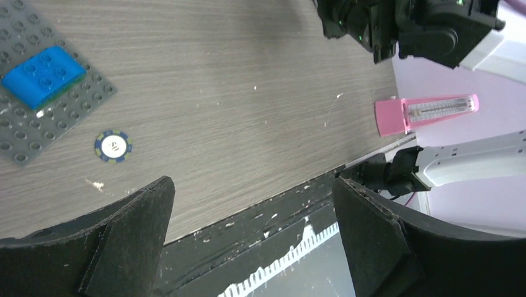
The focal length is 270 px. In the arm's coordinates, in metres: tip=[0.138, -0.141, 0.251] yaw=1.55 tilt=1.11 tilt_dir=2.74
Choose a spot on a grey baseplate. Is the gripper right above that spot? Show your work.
Grey baseplate: pixel (31, 128)
Spot straight below the gripper: (145, 179)
Offset right in the picture ≈ -0.115 m
Offset up in the picture ≈ 0.052 m
Picture right, in the arm's axes = (cos(yaw), sin(yaw)) = (cos(1.55), sin(1.55)) = (0.021, 1.000)
Picture up, in the arm's axes = (-sin(yaw), cos(yaw)) = (-1.000, 0.021)
Move = offset right × picture right + offset up × picture up = -0.115 × (0.021, 1.000) + 0.052 × (-1.000, 0.021) = (-0.054, -0.114) m
New position = tip + move = (0.138, -0.141) + (-0.054, -0.114) = (0.084, -0.255) m
Distance to move = √((-0.054)² + (-0.114)²) = 0.126 m
Lined up (within 0.02 m)? 0.126 ≥ 0.02, so no
